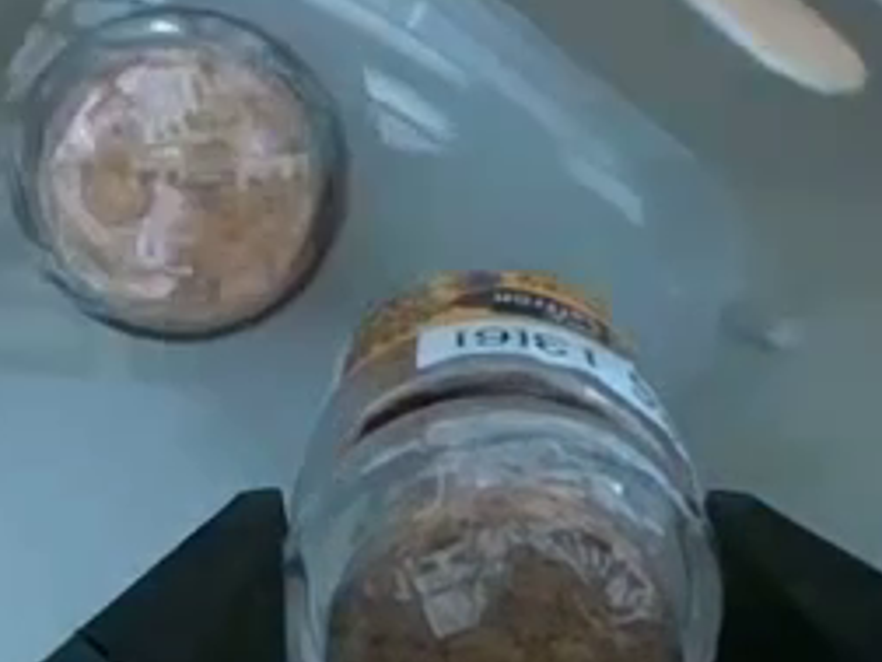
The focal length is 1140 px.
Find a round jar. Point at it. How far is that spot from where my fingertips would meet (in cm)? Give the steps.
Where the fingertips would meet: pixel (504, 541), depth ~ 10.9 cm
Round jar: pixel (183, 145), depth ~ 12.5 cm
Ahead = object depth - fingertip depth = 12.5 - 10.9 = 1.6 cm
Right of the fingertips ~ -3.4 cm
Down from the fingertips ~ -4.1 cm
Straight-line distance = sqrt(ahead**2 + right**2 + down**2) = sqrt(1.6**2 + (-3.4)**2 + (-4.1)**2) = 5.6 cm
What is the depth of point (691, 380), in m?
0.195
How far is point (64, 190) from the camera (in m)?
0.124
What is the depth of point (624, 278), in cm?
19.4
